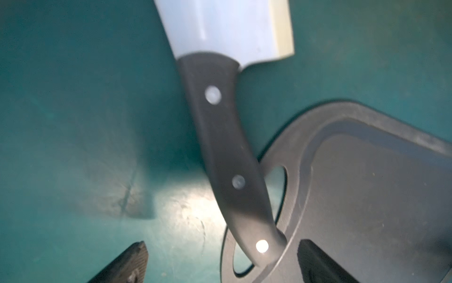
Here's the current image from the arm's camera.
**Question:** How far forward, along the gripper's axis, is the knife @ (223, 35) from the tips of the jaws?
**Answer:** 3.1 centimetres

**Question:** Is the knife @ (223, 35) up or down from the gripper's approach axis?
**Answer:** up

